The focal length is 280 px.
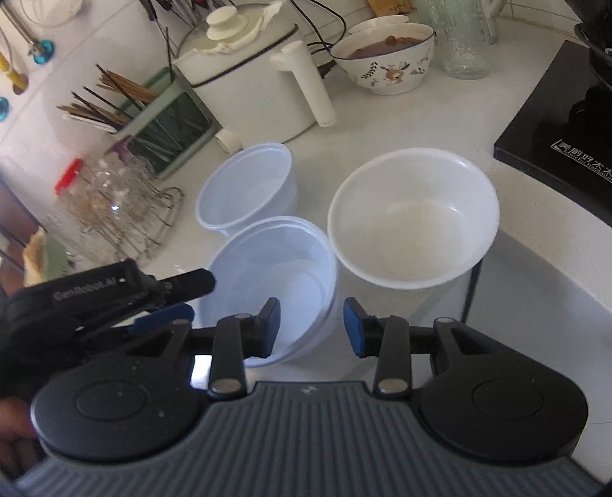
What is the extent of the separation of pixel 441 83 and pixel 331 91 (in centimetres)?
18.0

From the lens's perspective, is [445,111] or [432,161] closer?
[432,161]

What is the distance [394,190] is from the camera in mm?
224

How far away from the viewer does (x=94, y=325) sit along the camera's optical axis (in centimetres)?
10.7

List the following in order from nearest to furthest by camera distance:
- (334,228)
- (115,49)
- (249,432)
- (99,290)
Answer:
(249,432) < (99,290) < (334,228) < (115,49)

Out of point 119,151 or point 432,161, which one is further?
point 119,151

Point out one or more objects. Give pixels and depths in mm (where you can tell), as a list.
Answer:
- counter (382, 126): 315 mm
- white ceramic bowl (413, 220): 226 mm
- chopstick holder (165, 118): 438 mm
- black induction hob (554, 126)
- floral bowl (386, 57): 275 mm

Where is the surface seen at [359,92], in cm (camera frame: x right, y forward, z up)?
(7.4, 38.4, 21.6)

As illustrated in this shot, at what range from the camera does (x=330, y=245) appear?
18.9 centimetres

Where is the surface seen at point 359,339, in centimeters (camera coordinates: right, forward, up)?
(1.7, 9.4, -3.6)

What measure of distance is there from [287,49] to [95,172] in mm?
352

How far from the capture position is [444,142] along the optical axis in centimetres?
26.1

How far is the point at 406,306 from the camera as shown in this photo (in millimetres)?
188

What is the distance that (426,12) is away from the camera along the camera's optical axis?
13.91 inches

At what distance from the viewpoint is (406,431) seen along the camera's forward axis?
0.042 m

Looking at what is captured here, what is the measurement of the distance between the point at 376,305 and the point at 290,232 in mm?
86

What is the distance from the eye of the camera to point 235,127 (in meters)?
0.359

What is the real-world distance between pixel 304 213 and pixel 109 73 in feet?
1.296
